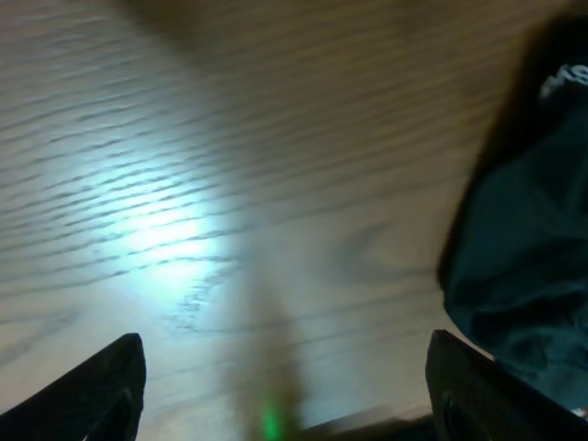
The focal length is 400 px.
Tell me how much farther the gripper must advance to line up with the crumpled black garment near <569, 245>. Report lengths in m.
=> 0.13 m more.
Gripper needs to go left or right to reach the crumpled black garment near <569, 245>?
=> Right, I think.
